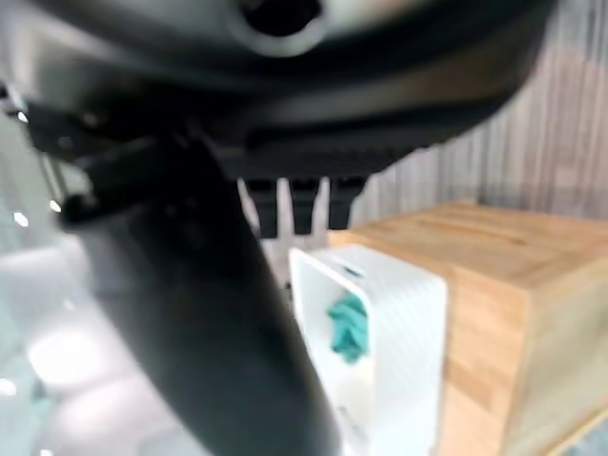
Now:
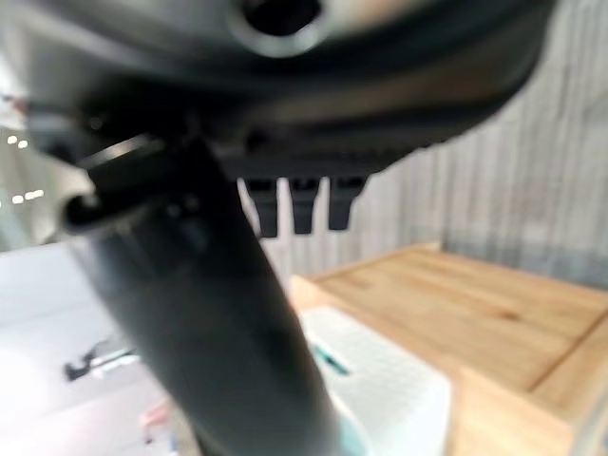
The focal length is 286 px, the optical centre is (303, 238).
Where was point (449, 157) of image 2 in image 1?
hidden
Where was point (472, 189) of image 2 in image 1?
[506, 142]
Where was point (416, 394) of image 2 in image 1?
[415, 289]
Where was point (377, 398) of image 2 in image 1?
[382, 287]
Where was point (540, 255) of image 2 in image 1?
[571, 200]
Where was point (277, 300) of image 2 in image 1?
on the gripper
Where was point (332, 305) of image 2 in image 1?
[361, 241]
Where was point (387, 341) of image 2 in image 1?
[400, 260]
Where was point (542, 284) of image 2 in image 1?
[563, 221]
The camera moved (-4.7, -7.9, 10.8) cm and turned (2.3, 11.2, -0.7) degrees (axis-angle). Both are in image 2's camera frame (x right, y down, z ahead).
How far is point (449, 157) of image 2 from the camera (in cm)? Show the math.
In image 1: hidden, so can't triangulate
Estimated depth ≈ 67.4 cm
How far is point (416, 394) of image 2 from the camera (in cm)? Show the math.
In image 1: (415, 289)
Lens distortion: small
With the camera's turn undone = (415, 289) rotated by (-2.3, -11.2, 0.7) degrees = (354, 299)
Parallax in y = 299 − 394 = -95 px
Pixels from centre = 299 − 238 = 61 px
Depth = (focal length × move down − pixels from centre × move ahead) ÷ parallax = (286 × (-7.9) − 61 × 10.8) ÷ (-95) = (-2259.4 − 658.8) ÷ (-95) = -2918.2 ÷ (-95) = 30.7 cm
